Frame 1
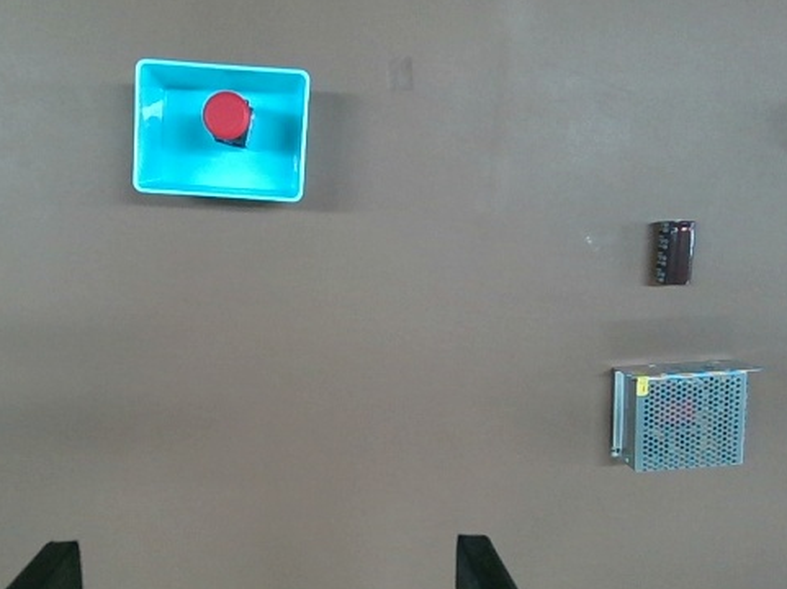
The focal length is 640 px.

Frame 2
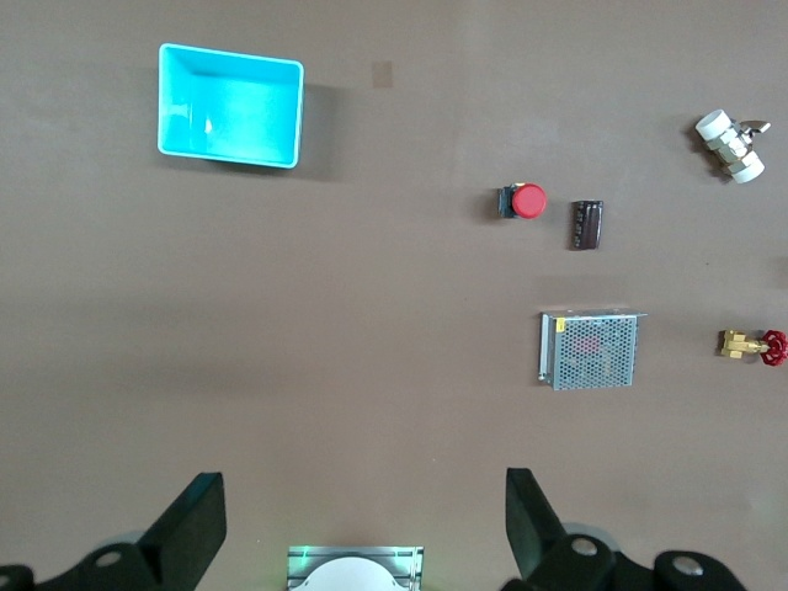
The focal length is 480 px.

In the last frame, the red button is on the right.
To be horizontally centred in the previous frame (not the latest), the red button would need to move right.
